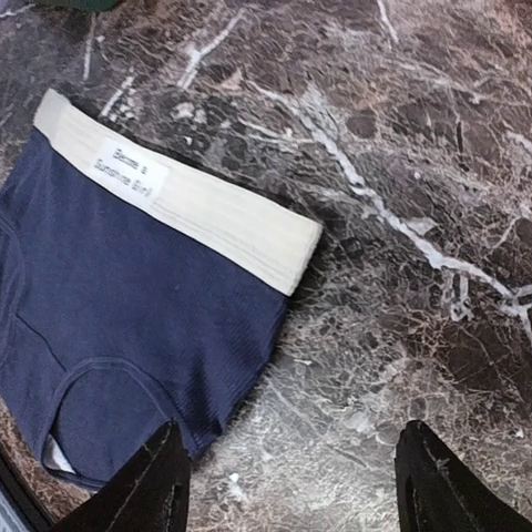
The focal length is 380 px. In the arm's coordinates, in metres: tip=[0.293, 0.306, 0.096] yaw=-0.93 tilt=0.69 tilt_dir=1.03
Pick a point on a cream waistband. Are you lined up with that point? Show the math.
Cream waistband: at (247, 227)
Spot straight below the gripper: (343, 406)
Offset right in the picture ≈ -0.041 m
Offset up in the picture ≈ 0.084 m
Picture right, in the arm's axes = (cos(yaw), sin(yaw)) = (cos(-0.93), sin(-0.93)) = (0.598, -0.802)
Picture up, in the arm's axes = (-sin(yaw), cos(yaw)) = (0.802, 0.598)
Move = offset right × picture right + offset up × picture up = -0.041 × (0.598, -0.802) + 0.084 × (0.802, 0.598) = (0.043, 0.083) m
Goal = tip + move = (0.293, 0.306) + (0.043, 0.083) = (0.336, 0.389) m
Distance to move = √(0.043² + 0.083²) = 0.093 m
Lined up (within 0.02 m)? 0.093 ≥ 0.02, so no
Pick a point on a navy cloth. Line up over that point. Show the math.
Navy cloth: at (121, 327)
Spot straight below the gripper: (343, 406)
Offset right in the picture ≈ -0.131 m
Offset up in the picture ≈ 0.037 m
Picture right, in the arm's axes = (cos(yaw), sin(yaw)) = (cos(-0.93), sin(-0.93)) = (0.598, -0.802)
Picture up, in the arm's axes = (-sin(yaw), cos(yaw)) = (0.802, 0.598)
Move = offset right × picture right + offset up × picture up = -0.131 × (0.598, -0.802) + 0.037 × (0.802, 0.598) = (-0.049, 0.127) m
Goal = tip + move = (0.293, 0.306) + (-0.049, 0.127) = (0.244, 0.433) m
Distance to move = √((-0.049)² + 0.127²) = 0.136 m
Lined up already (within 0.02 m)? 0.136 ≥ 0.02, so no
